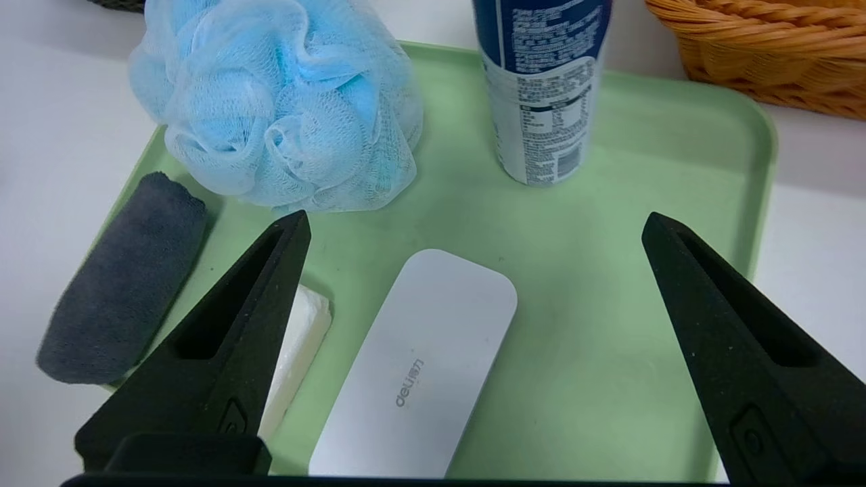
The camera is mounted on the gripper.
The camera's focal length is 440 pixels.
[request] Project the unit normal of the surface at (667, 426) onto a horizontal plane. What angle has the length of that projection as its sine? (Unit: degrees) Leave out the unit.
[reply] 1
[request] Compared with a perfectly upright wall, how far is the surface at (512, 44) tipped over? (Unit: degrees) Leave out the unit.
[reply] 3
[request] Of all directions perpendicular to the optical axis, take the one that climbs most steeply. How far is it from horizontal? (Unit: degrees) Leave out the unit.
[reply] 25
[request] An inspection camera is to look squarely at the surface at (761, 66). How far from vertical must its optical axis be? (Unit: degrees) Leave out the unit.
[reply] 65
